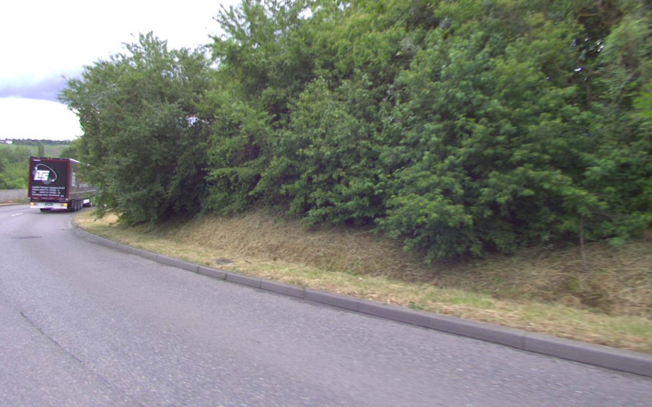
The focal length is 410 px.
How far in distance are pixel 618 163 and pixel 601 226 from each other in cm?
98

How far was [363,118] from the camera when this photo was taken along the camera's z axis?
26.4 feet

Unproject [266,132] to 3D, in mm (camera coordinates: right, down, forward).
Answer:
(-1492, -1724, 10251)

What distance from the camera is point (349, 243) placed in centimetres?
820

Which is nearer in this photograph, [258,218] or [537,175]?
[537,175]

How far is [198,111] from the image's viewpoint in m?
12.8

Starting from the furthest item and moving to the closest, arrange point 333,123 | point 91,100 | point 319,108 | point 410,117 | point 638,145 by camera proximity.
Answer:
point 91,100 → point 319,108 → point 333,123 → point 410,117 → point 638,145

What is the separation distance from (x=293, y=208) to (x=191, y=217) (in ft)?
16.3

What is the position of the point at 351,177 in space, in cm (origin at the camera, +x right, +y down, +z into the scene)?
(48, -50, 814)

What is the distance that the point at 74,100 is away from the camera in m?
12.5

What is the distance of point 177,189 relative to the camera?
12272 millimetres

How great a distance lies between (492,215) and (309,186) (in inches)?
165

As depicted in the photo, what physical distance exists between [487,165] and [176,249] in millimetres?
7564

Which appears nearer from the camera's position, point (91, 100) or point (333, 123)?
point (333, 123)

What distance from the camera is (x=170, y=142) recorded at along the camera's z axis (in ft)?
40.4

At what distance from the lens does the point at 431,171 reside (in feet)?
20.4

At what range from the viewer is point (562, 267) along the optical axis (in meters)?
5.79

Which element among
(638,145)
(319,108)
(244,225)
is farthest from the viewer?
(244,225)

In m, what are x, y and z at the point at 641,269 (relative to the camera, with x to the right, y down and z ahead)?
(3.83, 0.78, 5.30)

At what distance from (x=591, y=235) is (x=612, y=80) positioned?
3.00 m

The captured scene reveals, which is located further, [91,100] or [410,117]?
[91,100]

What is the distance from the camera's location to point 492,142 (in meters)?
5.96

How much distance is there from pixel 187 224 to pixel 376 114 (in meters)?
7.73
